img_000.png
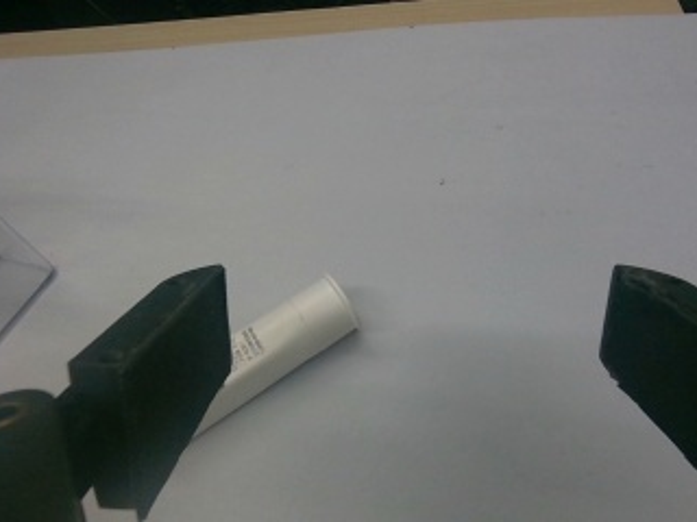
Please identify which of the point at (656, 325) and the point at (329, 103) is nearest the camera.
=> The point at (656, 325)
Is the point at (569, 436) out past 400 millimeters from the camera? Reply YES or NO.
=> NO
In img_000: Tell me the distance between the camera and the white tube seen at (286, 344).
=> 174 millimeters
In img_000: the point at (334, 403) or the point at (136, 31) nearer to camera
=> The point at (334, 403)
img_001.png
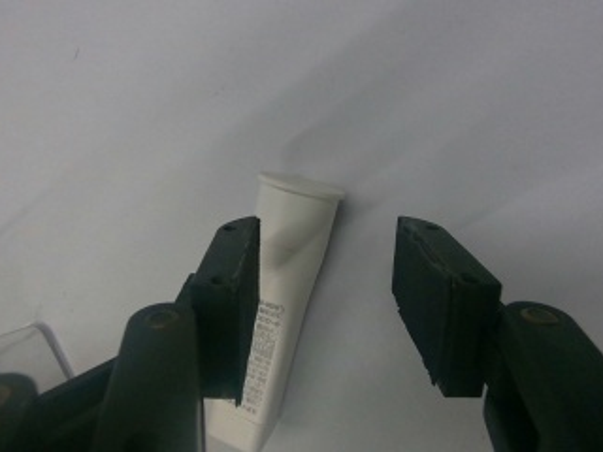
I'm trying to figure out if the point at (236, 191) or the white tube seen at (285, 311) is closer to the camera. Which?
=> The white tube seen at (285, 311)
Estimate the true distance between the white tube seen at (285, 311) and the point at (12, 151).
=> 134 millimeters
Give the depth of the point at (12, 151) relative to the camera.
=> 161 millimeters
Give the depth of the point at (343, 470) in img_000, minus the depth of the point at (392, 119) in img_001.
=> 38 millimeters
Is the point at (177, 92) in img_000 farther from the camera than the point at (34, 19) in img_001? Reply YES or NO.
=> YES
